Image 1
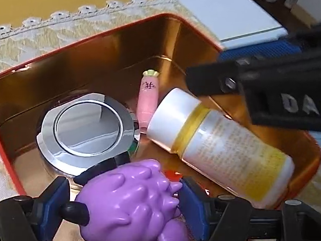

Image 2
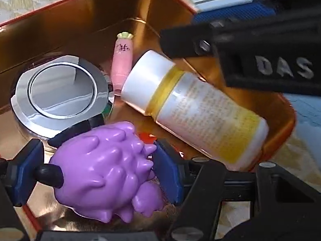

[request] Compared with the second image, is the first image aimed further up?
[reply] Yes
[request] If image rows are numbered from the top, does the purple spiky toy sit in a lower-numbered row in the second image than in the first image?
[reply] Yes
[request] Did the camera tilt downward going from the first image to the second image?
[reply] Yes
